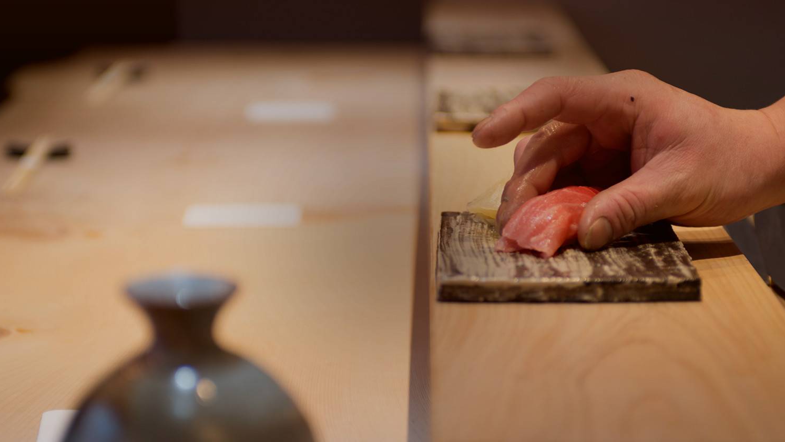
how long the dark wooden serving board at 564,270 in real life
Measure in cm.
11.6cm
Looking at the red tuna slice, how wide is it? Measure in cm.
2.6cm
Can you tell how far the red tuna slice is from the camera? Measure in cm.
36.5cm
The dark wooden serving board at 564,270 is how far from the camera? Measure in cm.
35.3cm
